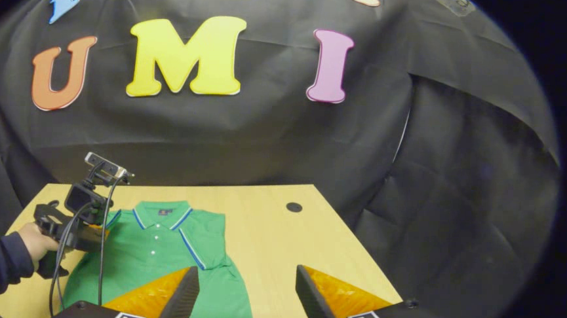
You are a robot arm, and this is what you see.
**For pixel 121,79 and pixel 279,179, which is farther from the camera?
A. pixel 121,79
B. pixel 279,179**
B.

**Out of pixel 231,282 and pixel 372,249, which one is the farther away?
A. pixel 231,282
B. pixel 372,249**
B.

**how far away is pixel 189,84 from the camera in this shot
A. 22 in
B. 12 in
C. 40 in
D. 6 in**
A.

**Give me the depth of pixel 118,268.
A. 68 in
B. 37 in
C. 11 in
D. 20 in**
C.

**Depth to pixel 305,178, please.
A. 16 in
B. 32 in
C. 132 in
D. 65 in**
B.

